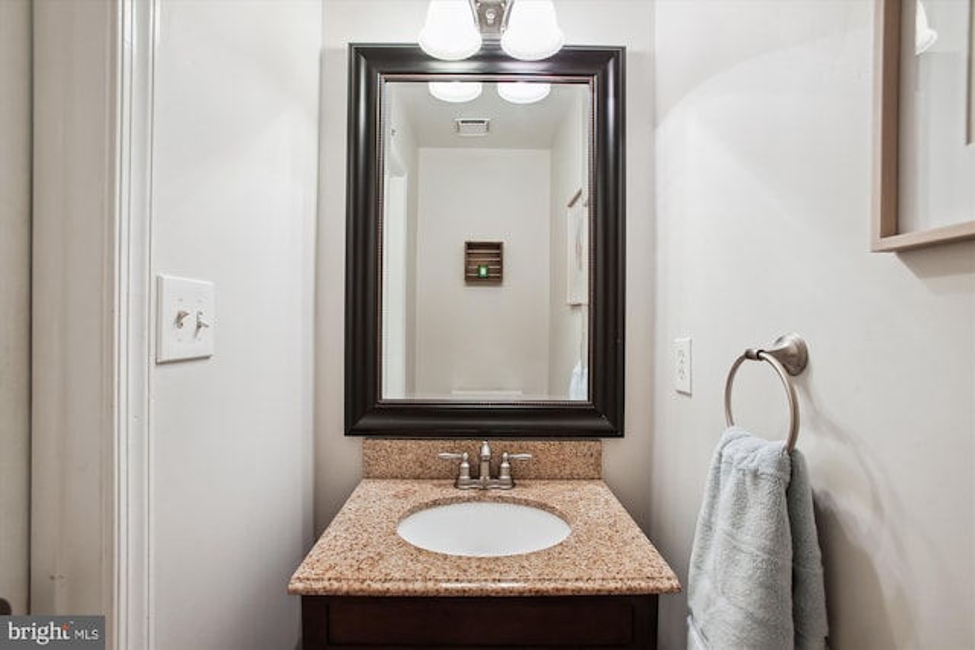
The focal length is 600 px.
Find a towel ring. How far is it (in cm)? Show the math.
Pixel: (785, 367)
Endpoints: (785, 335), (785, 451)
Apparent span = 451 - 335 = 116 px
Real span ~ 16.2 cm
Depth = focal length * real span / apparent span = 600 * 16.2 / 116 = 83.8 cm
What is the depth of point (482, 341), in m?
1.430
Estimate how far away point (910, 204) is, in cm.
66.8
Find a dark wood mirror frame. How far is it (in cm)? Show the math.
Pixel: (370, 251)
Endpoints: (480, 434), (486, 47)
Apparent span = sqrt((486 - 480)**2 + (434 - 47)**2) = 387 px
Real span ~ 89.6 cm
Depth = focal length * real span / apparent span = 600 * 89.6 / 387 = 138.9 cm
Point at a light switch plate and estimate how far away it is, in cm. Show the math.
Pixel: (185, 318)
Endpoints: (183, 360), (186, 279)
Apparent span = sqrt((186 - 183)**2 + (360 - 279)**2) = 81 px
Real span ~ 11.9 cm
Depth = focal length * real span / apparent span = 600 * 11.9 / 81 = 88.1 cm
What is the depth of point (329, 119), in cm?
141.1
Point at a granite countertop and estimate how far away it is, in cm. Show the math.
Pixel: (428, 573)
Endpoints: (313, 548), (654, 548)
Apparent span = 654 - 313 = 341 px
Real span ~ 57.8 cm
Depth = focal length * real span / apparent span = 600 * 57.8 / 341 = 101.7 cm
